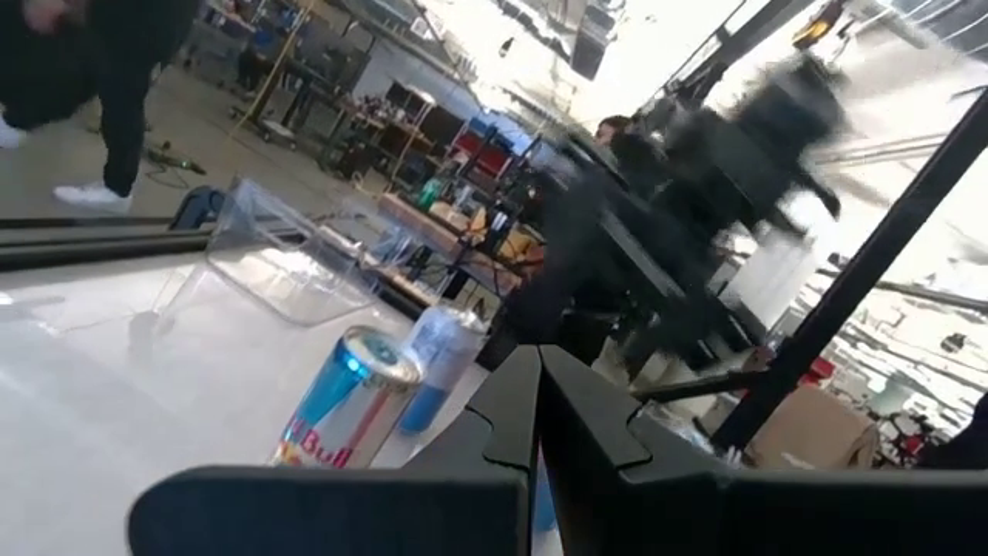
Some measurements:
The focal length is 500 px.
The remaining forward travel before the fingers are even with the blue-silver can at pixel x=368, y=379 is 0.13 metres.
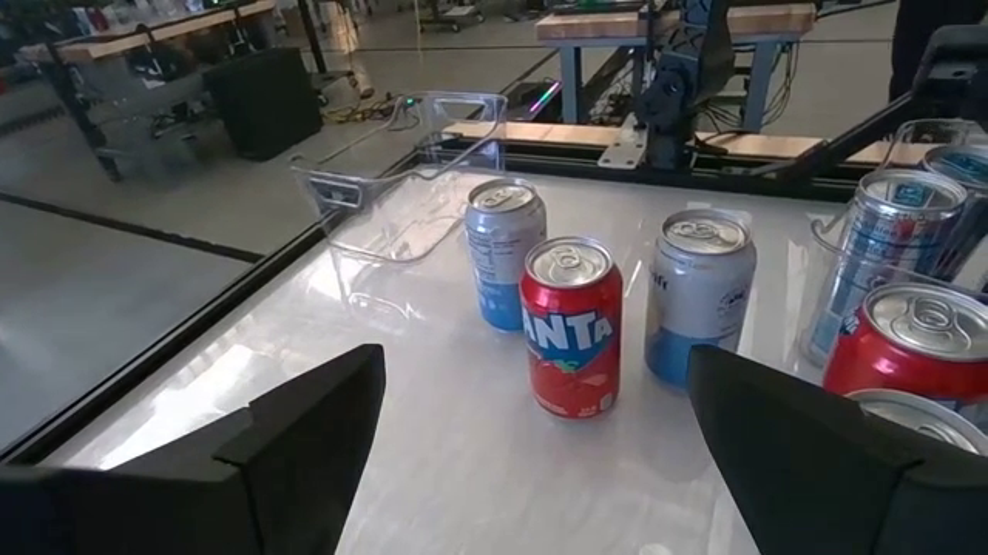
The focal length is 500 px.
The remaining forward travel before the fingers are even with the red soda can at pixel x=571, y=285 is 0.18 metres.
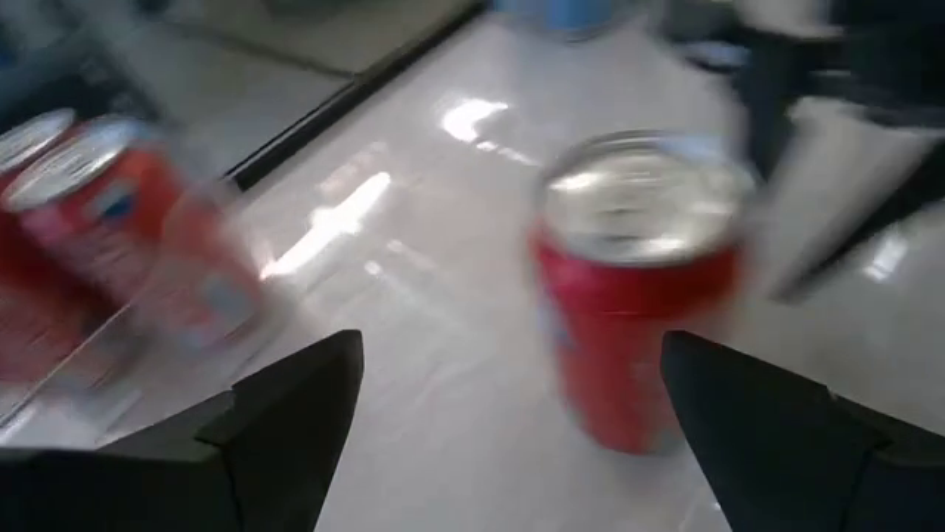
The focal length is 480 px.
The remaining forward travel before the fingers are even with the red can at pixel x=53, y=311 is 0.14 metres.
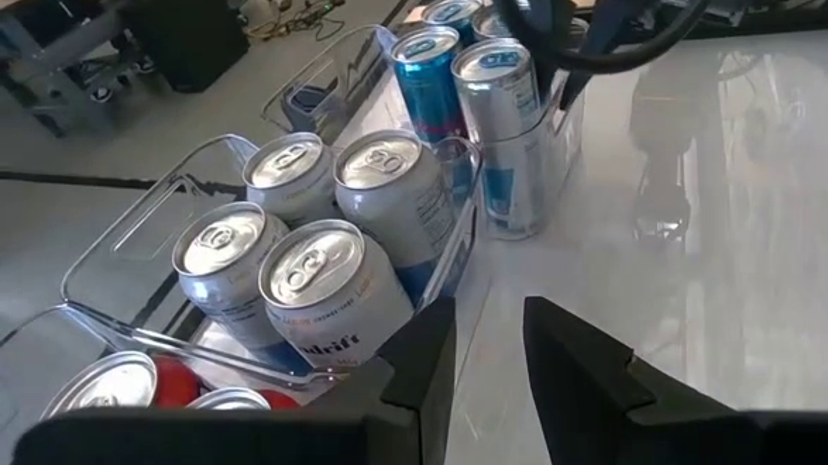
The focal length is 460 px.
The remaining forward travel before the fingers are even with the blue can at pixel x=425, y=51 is 0.26 metres.
